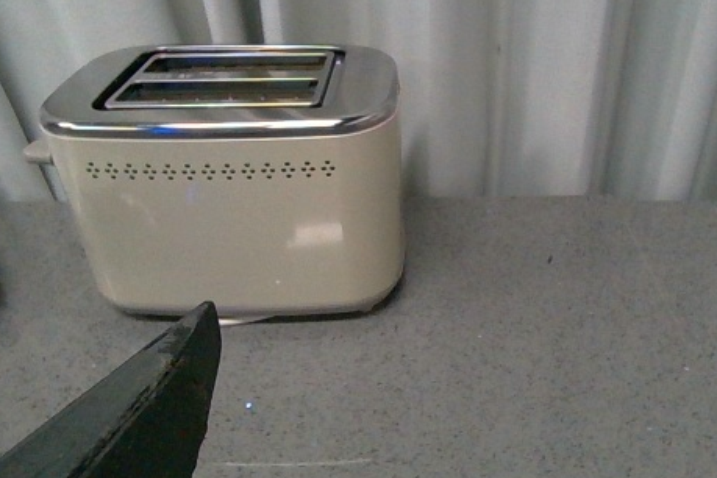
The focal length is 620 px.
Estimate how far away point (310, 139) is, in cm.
40.7
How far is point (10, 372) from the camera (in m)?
0.460
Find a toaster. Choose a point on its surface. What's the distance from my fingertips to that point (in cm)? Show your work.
Where the fingertips would meet: at (460, 319), depth ≈ 10.0 cm
Toaster: at (231, 189), depth ≈ 42.4 cm
Forward = object depth − fingertip depth = 42.4 − 10.0 = 32.4 cm
Right of the fingertips ≈ -13.0 cm
Down from the fingertips ≈ -1.6 cm
Distance = √(forward² + right² + down²) = √(32.4² + (-13.0)² + (-1.6)²) = 34.9 cm
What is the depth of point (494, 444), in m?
0.402
